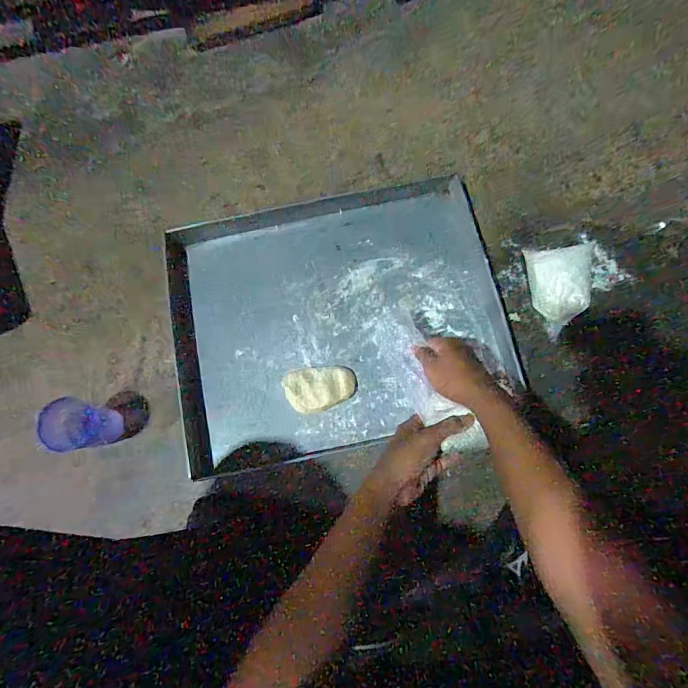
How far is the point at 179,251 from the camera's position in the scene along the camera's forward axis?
714mm

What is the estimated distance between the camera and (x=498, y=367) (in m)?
0.66

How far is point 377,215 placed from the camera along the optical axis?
734 millimetres

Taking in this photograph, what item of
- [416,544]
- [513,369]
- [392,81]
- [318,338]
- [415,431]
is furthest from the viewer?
[392,81]

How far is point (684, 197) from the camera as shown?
0.65 m

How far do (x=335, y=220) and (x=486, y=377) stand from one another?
15.42 inches

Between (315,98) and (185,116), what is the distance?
0.24m

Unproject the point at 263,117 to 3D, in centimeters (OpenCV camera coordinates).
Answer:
(-14.5, -41.1, 78.5)

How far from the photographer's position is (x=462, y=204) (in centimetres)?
70.9

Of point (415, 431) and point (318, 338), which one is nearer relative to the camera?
point (415, 431)

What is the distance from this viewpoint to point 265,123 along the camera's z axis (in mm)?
785

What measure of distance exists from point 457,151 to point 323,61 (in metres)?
0.29

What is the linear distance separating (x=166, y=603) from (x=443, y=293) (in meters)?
0.55

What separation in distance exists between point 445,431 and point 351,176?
0.50m

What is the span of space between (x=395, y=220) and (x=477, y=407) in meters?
0.39

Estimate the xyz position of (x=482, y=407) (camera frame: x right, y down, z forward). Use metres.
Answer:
(0.147, 0.068, 0.459)

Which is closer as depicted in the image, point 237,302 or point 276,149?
point 237,302

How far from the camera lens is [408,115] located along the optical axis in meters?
0.78

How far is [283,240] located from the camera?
0.73 metres

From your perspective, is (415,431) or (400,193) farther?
(400,193)

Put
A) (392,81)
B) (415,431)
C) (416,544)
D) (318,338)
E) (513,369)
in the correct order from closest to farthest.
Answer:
(416,544)
(415,431)
(513,369)
(318,338)
(392,81)

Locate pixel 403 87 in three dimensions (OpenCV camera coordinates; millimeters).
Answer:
(106, -458, 773)

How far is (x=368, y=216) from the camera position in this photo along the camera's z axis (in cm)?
73.4
